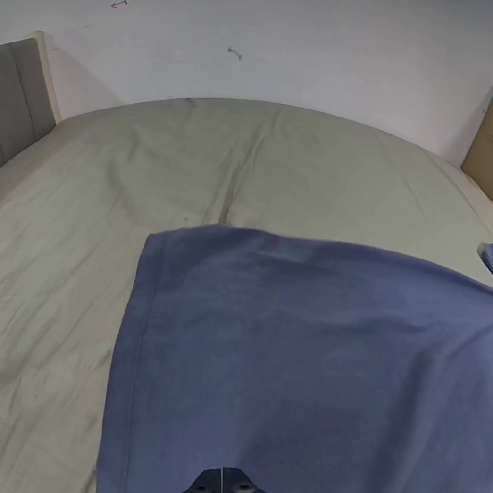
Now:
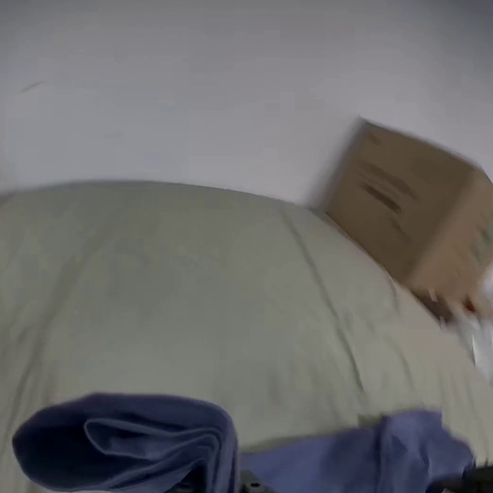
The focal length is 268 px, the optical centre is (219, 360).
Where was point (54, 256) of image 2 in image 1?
[200, 154]
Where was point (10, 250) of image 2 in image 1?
[129, 147]
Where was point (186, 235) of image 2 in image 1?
[357, 159]
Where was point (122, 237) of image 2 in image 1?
[285, 146]
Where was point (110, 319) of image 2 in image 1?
[318, 236]
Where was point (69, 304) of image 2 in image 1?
[247, 207]
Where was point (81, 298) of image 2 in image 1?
[263, 202]
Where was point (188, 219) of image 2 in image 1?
[348, 144]
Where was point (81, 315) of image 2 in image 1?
[272, 224]
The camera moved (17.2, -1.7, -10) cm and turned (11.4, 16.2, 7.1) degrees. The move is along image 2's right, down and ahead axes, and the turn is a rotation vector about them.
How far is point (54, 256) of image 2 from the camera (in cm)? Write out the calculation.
In image 1: (200, 154)
Lens distortion: too large to triangulate
Depth: about 44.1 cm
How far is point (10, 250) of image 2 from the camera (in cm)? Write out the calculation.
In image 1: (129, 147)
Lens distortion: too large to triangulate
Depth: about 43.3 cm
